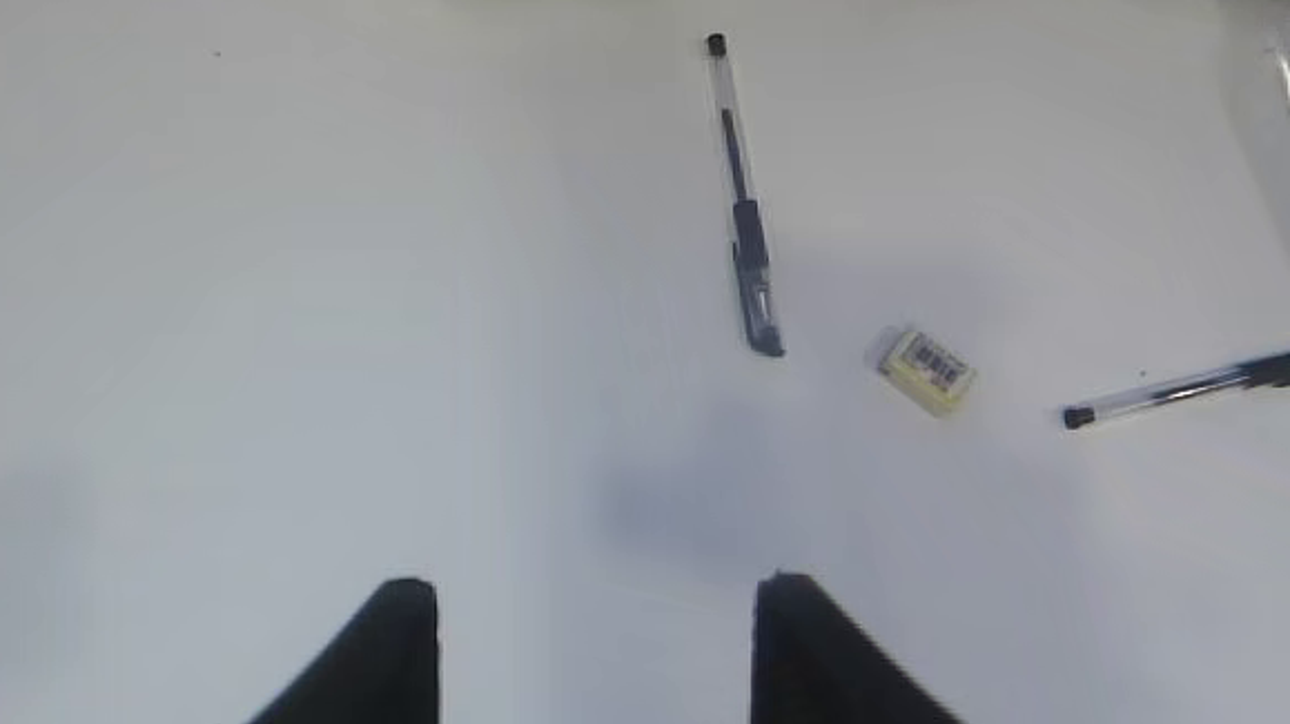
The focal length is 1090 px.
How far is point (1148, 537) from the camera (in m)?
0.428
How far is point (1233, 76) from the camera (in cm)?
51.7
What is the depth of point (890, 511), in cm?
41.6
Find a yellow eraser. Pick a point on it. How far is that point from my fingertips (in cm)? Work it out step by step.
Where the fingertips would meet: pixel (598, 655), depth ≈ 12.0 cm
Yellow eraser: pixel (930, 375), depth ≈ 42.6 cm
Ahead = object depth - fingertip depth = 42.6 - 12.0 = 30.6 cm
Right of the fingertips ≈ 13.5 cm
Down from the fingertips ≈ -2.8 cm
Distance = √(ahead² + right² + down²) = √(30.6² + 13.5² + (-2.8)²) = 33.6 cm
